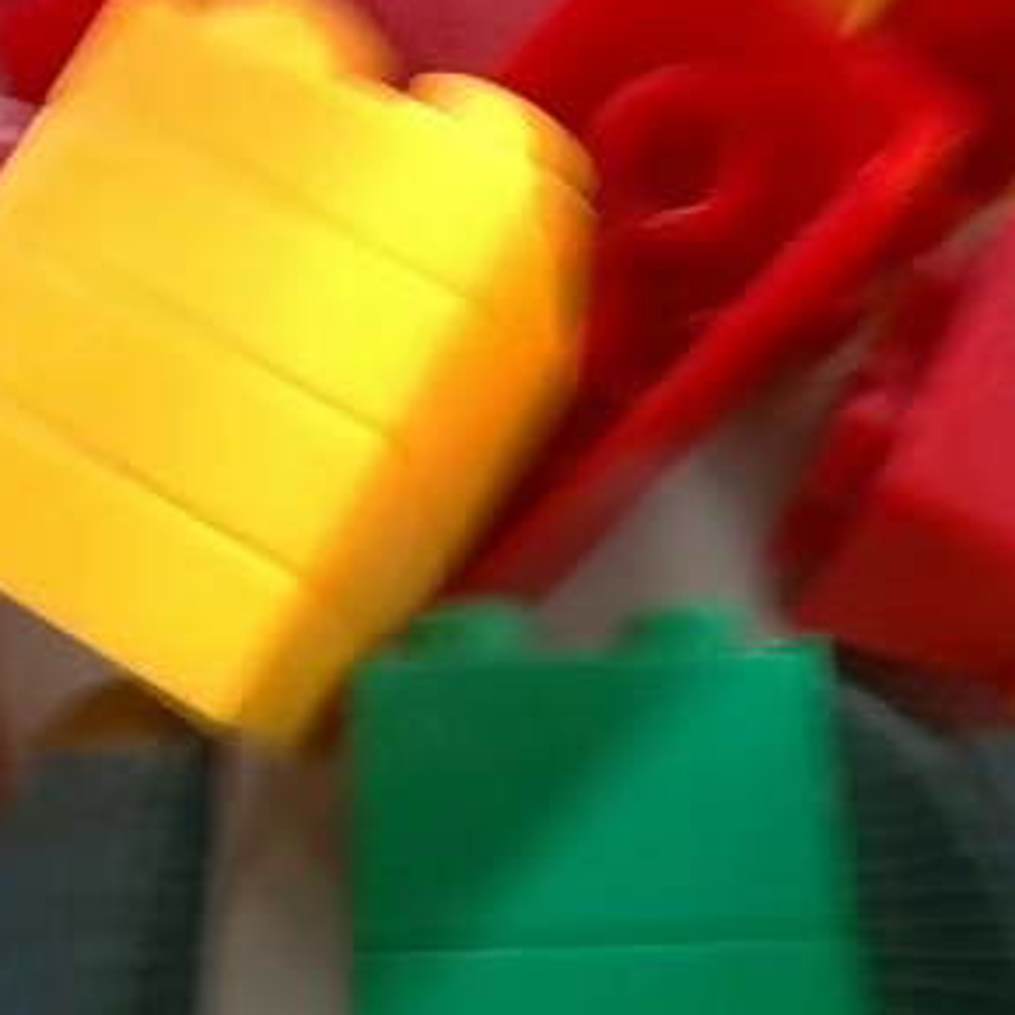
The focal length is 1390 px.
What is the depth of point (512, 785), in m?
0.09
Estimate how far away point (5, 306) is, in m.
0.08
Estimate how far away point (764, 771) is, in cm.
8.6
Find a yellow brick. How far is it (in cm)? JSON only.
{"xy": [225, 383], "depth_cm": 8.2}
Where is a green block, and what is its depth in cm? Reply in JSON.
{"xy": [607, 964], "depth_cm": 8.4}
